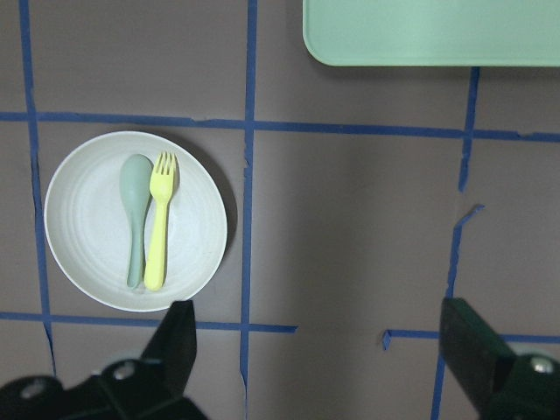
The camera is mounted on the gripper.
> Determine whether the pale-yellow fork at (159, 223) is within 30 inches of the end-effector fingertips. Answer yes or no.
yes
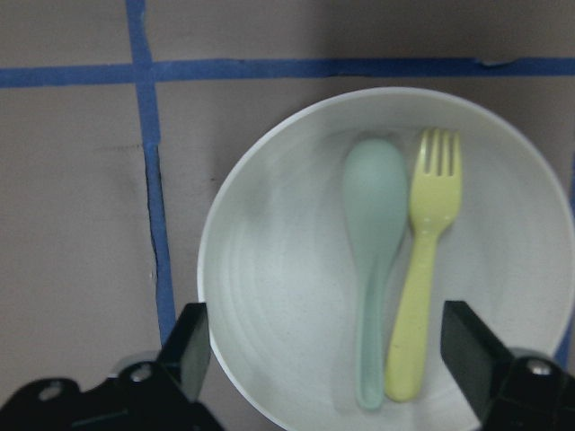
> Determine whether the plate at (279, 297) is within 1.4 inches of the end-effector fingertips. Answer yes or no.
no
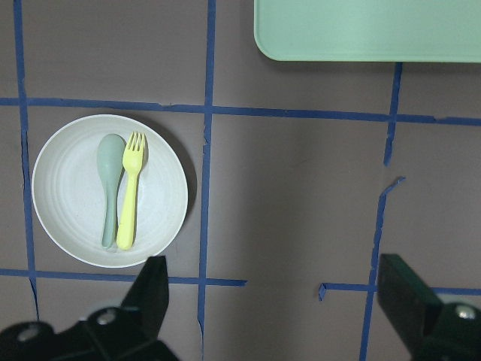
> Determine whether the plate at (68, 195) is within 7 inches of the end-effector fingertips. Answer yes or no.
no
